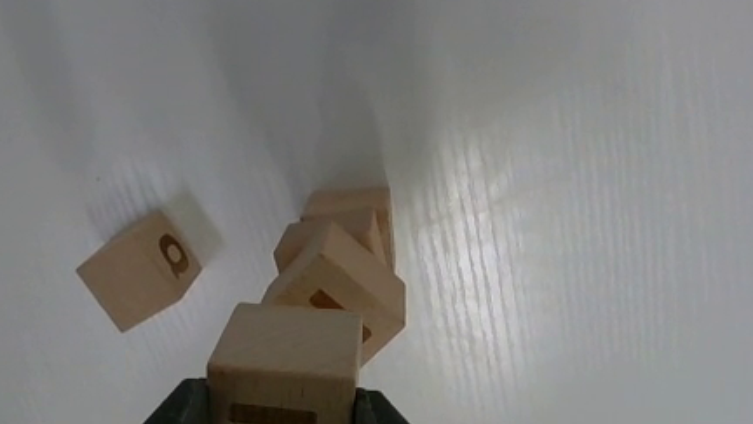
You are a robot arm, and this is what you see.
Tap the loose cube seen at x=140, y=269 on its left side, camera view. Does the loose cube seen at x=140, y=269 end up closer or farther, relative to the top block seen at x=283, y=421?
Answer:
Closer.
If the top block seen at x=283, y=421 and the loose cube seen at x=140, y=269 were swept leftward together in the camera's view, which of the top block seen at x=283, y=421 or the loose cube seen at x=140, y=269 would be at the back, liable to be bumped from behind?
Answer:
The top block.
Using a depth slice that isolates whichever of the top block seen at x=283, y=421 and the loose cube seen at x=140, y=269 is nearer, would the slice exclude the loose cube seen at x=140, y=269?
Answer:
Yes.
